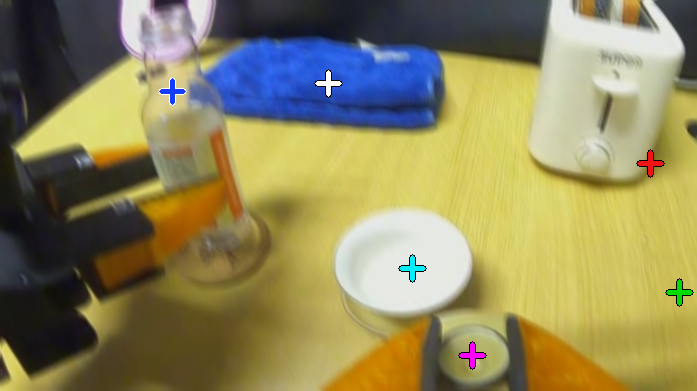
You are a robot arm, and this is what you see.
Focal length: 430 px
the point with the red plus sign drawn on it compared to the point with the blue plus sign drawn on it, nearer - The point with the blue plus sign drawn on it.
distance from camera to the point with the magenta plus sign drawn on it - 5.0 inches.
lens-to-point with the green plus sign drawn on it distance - 9.6 inches.
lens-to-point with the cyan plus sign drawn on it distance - 10.4 inches.
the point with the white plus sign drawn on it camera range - 20.3 inches.
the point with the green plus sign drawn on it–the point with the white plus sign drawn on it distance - 18.3 inches.
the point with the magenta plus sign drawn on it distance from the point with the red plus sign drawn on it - 15.2 inches.
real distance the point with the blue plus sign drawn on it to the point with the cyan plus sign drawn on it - 7.8 inches.
